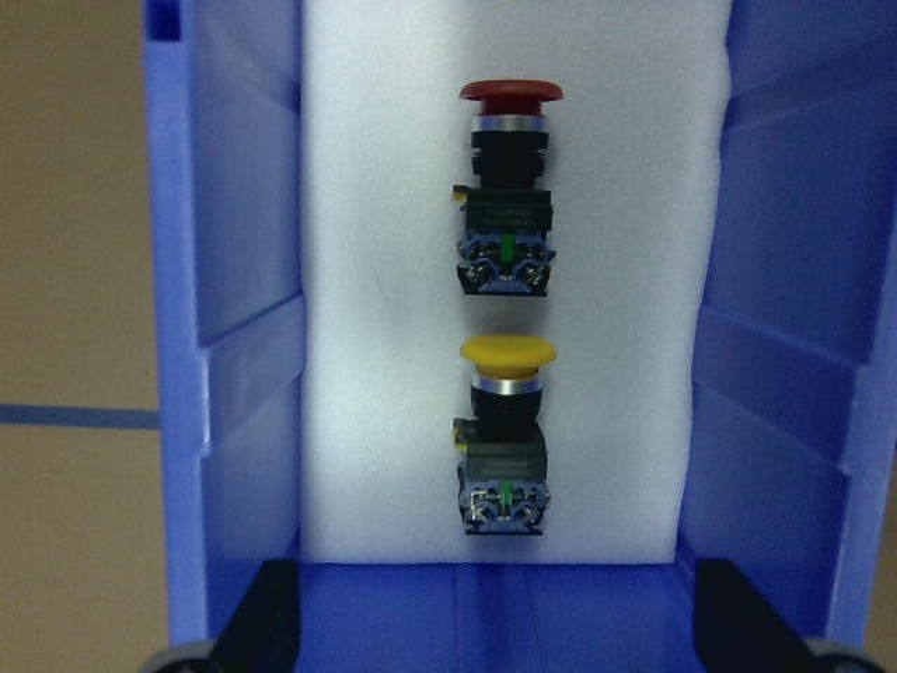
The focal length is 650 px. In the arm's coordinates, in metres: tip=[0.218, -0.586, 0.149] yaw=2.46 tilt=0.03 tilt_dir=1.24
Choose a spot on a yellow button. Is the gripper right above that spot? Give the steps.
Yellow button: at (502, 356)
Spot straight below the gripper: (482, 449)
Error right in the image ≈ 0.008 m
Error up in the image ≈ 0.038 m
Image right, in the arm's axes = (cos(yaw), sin(yaw)) = (cos(2.46), sin(2.46)) = (-0.777, 0.630)
Image up, in the arm's axes = (-sin(yaw), cos(yaw)) = (-0.630, -0.777)
Move = error right * image right + error up * image up = 0.008 * (-0.777, 0.630) + 0.038 * (-0.630, -0.777) = (-0.030, -0.024) m
Target = tip + move = (0.218, -0.586) + (-0.030, -0.024) = (0.188, -0.610) m
Distance to move = sqrt((-0.030)^2 + (-0.024)^2) = 0.038 m
Lined up (within 0.02 m)? 0.038 >= 0.02, so no
